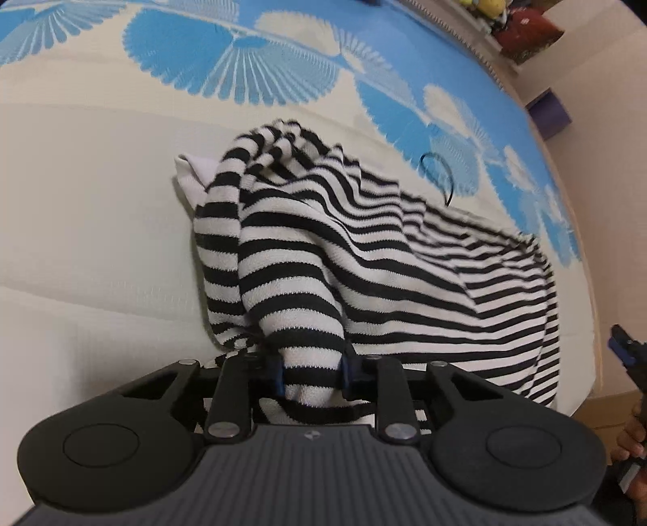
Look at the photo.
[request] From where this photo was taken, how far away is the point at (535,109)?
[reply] 1030 mm
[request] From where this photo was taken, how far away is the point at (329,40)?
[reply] 368 mm
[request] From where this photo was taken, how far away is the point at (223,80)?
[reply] 242 mm
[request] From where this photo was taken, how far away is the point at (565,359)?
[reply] 463 mm
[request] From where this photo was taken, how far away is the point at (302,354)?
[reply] 119 mm
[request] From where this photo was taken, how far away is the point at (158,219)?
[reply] 180 mm
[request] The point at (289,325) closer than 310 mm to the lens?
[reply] yes
